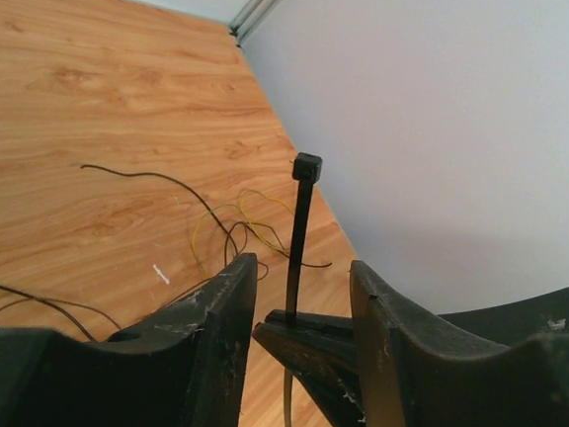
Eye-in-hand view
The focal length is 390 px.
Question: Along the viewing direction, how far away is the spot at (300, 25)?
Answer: 75.4 centimetres.

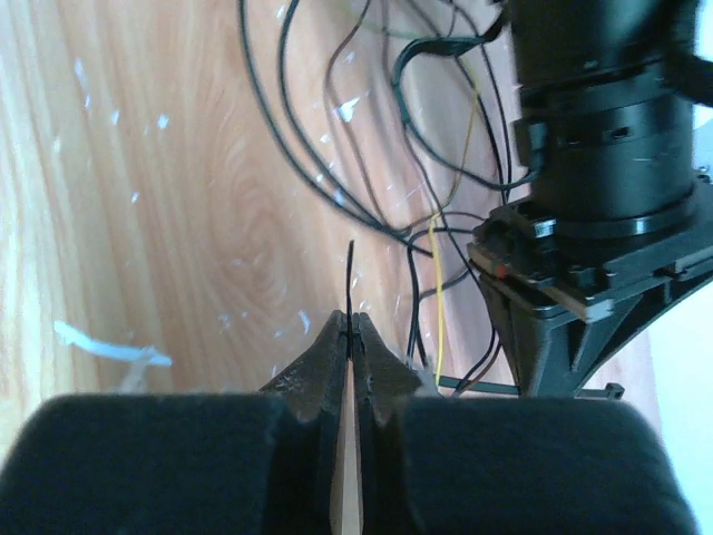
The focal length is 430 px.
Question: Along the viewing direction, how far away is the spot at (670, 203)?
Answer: 15.0 centimetres.

